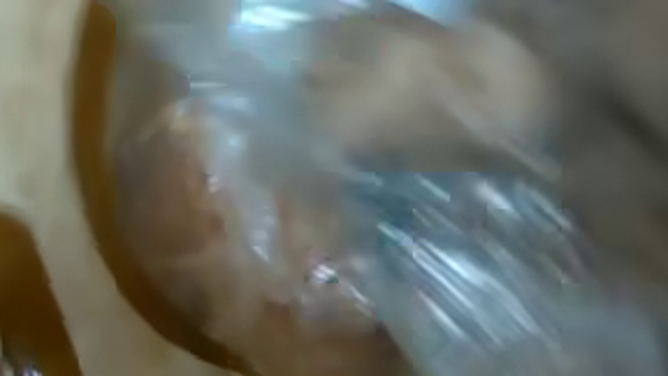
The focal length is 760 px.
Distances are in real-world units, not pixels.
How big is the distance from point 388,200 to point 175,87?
1.53 inches

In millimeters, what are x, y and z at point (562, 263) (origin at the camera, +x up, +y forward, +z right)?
(-11, 113, 33)

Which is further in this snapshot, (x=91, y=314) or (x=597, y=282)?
(x=91, y=314)

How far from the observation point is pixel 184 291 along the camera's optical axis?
0.132 meters

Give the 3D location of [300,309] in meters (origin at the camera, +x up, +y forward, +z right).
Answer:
(-0.020, 0.125, -0.006)

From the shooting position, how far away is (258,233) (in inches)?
4.80

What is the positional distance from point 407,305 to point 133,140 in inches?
2.08

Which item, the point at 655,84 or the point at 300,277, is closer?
the point at 655,84

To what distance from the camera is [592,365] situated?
11.7cm

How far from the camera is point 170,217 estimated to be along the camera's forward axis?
127 millimetres

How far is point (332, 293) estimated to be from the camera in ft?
0.398

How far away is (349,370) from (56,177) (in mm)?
62

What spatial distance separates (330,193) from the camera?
11.7 centimetres

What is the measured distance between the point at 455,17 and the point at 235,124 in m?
0.037

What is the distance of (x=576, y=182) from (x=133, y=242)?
74 mm

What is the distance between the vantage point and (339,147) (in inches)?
4.51

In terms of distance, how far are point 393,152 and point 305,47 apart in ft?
0.066

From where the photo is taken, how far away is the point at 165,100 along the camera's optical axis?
0.121 m

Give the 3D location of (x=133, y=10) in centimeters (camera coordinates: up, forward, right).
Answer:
(2.9, 11.8, -3.2)

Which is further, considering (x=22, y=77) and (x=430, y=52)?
(x=22, y=77)

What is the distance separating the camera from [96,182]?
0.429 feet
